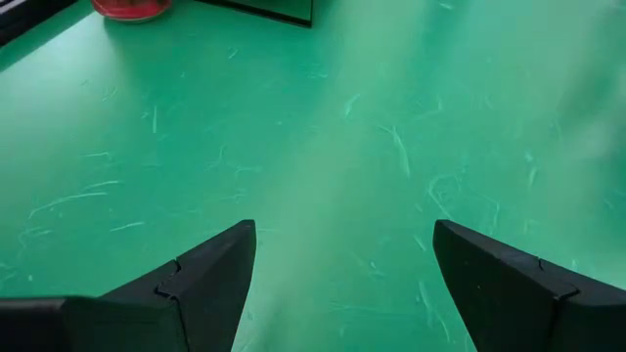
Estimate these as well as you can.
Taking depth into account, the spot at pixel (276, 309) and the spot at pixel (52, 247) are 121 mm apart.
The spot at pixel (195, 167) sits 198 mm from the camera.
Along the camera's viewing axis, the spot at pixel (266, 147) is 213 mm out.
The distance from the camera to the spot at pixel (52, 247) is 163 mm.
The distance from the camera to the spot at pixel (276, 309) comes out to 158 mm.
